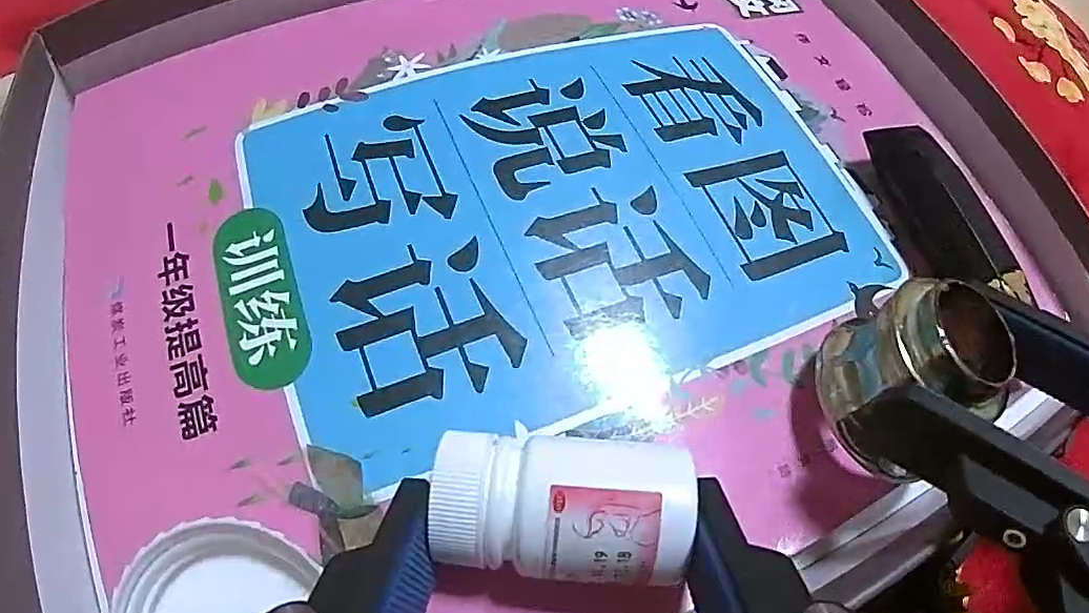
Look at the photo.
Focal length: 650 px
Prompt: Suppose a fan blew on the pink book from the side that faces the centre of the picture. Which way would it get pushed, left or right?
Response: Left

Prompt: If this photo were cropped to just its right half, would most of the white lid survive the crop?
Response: No

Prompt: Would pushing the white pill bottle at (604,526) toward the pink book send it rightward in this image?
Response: No

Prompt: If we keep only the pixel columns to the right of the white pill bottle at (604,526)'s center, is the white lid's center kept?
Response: No

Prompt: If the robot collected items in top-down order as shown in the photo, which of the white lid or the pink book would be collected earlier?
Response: The pink book

